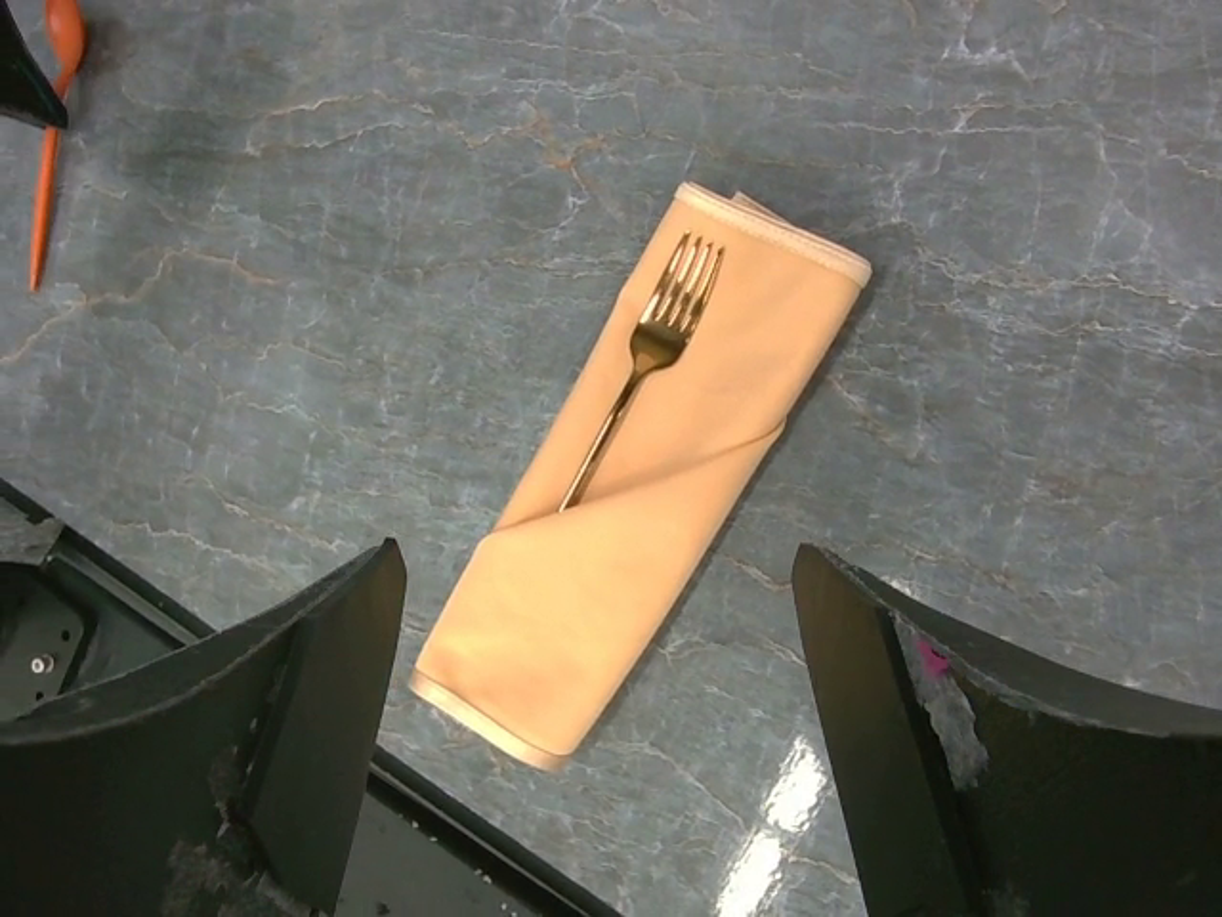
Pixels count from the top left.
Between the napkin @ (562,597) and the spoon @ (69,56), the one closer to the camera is the napkin.
